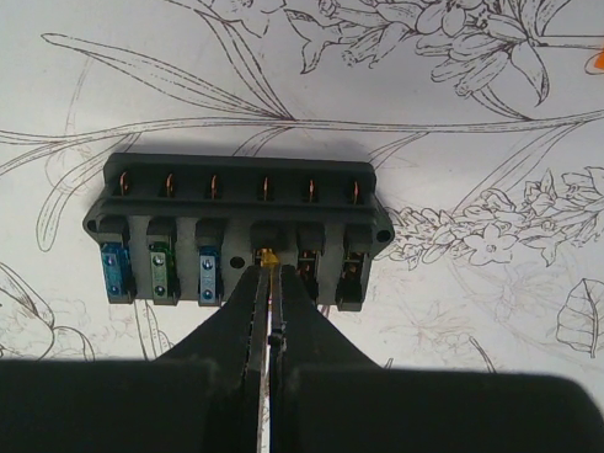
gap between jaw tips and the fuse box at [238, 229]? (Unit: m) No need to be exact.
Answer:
~0.02 m
